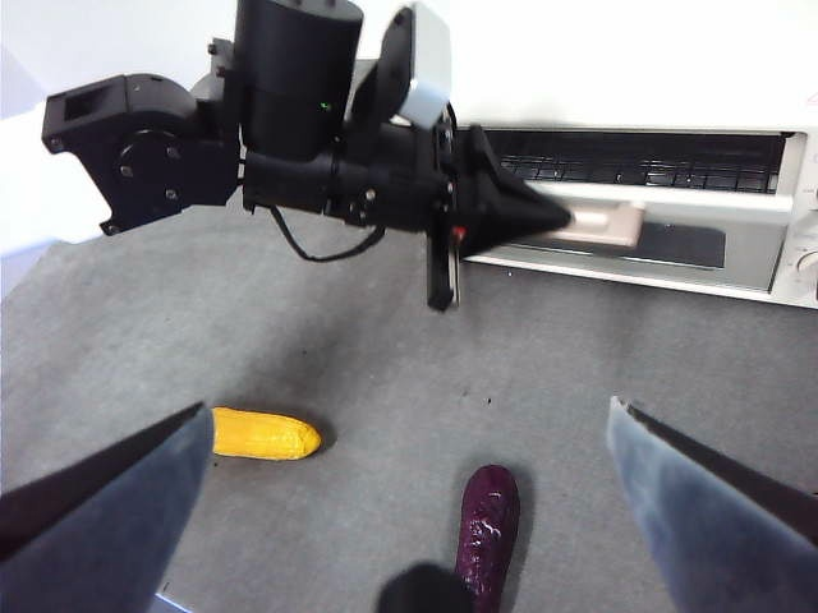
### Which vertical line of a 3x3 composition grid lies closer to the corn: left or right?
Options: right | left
left

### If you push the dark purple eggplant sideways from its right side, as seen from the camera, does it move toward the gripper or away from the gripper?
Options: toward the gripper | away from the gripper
toward the gripper

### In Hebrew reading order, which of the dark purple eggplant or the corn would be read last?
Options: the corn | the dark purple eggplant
the corn

